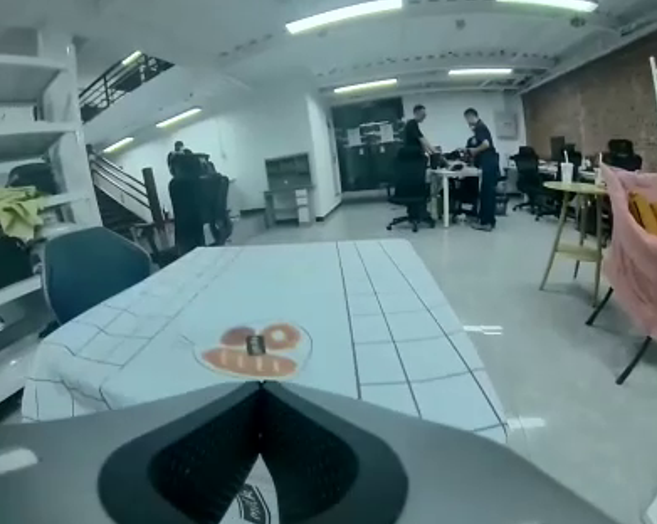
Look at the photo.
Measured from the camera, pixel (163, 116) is 431 cm away.
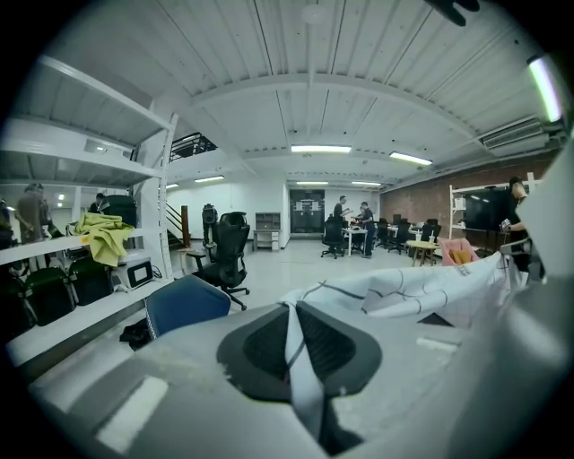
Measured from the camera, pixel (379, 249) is 432 cm away.
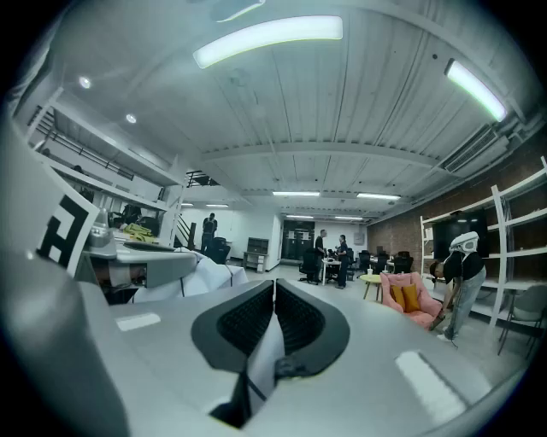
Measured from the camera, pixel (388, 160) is 202 cm away.
